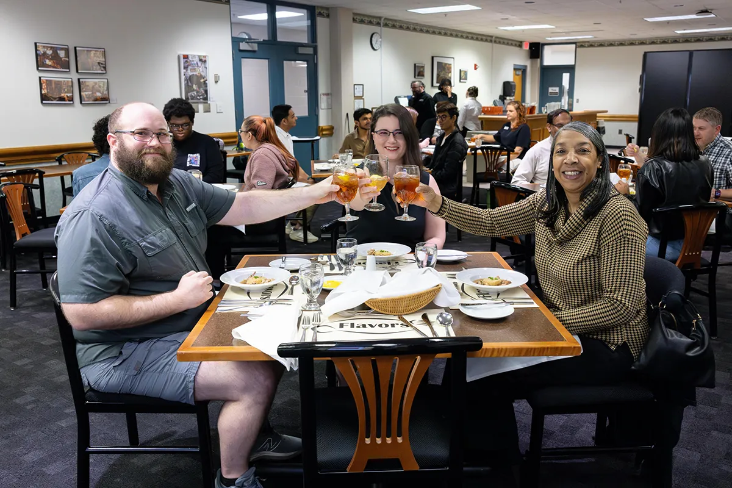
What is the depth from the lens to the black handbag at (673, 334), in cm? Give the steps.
Edge pixels: (673, 292), (673, 384)
Real size across the view ≈ 26.9 cm
Apparent size = 384 − 292 = 92 px
Focal length ≈ 620 px
Distance = focal length × real size ÷ apparent size = 620 × 26.9 ÷ 92 = 181.3 cm
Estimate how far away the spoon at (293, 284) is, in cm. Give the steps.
Edge pixels: (293, 274), (293, 295)
Real size across the view ≈ 7.3 cm
Apparent size = 295 − 274 = 21 px
Distance = focal length × real size ÷ apparent size = 620 × 7.3 ÷ 21 = 215.5 cm
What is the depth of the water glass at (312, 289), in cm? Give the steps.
Edge pixels: (311, 262), (311, 310)
Real size across the view ≈ 14.5 cm
Apparent size = 310 − 262 = 48 px
Distance = focal length × real size ÷ apparent size = 620 × 14.5 ÷ 48 = 187.3 cm
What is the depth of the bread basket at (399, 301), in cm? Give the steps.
Edge pixels: (364, 303), (441, 287)
Real size across the view ≈ 22.9 cm
Apparent size = √((441 − 364)² + (303 − 287)²) = 79 px
Distance = focal length × real size ÷ apparent size = 620 × 22.9 ÷ 79 = 179.7 cm
